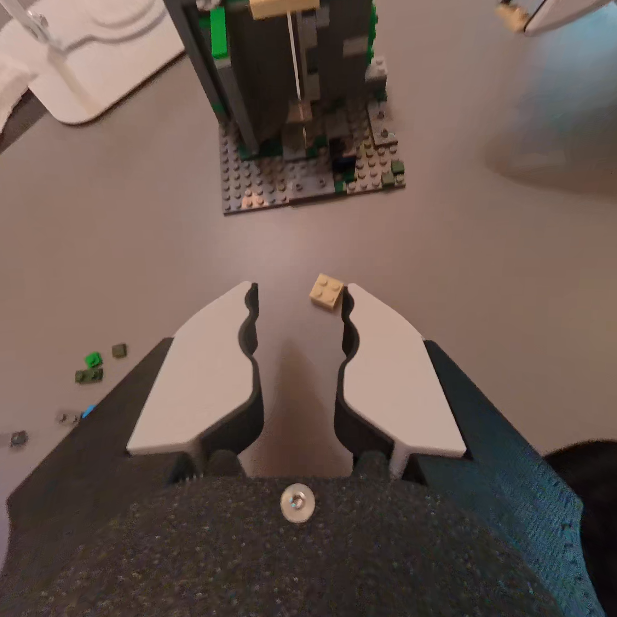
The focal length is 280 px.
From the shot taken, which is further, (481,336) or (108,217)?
(108,217)

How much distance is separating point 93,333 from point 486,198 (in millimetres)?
277

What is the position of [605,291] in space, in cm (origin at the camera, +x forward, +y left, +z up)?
(17.0, -17.3, 1.0)

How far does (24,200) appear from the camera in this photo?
0.220 meters

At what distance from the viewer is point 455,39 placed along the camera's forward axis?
0.729 ft

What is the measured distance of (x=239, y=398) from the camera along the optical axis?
2.82 inches

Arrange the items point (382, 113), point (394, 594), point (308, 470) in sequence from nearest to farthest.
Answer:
point (394, 594) < point (308, 470) < point (382, 113)

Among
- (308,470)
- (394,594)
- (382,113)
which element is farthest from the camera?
(382,113)

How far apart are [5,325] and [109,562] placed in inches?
9.50

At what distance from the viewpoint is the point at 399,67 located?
22.1 centimetres

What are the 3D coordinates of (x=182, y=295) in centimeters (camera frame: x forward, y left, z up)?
(19.1, 8.6, 0.9)

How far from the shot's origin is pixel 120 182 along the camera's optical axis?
21.7 centimetres

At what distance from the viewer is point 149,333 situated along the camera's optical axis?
18.6cm

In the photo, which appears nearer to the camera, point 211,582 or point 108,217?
point 211,582

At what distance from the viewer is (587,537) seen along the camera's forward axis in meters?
0.128

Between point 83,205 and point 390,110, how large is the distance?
24.3cm

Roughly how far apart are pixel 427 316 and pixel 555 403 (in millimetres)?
79

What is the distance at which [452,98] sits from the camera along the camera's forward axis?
8.27 inches

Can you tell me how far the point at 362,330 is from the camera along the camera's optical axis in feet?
0.317

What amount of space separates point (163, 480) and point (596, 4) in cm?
23.3

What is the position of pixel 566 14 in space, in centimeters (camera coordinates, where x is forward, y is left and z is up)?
(12.7, -11.3, 13.0)

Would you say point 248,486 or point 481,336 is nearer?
point 248,486

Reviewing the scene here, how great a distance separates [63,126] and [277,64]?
19.4 centimetres
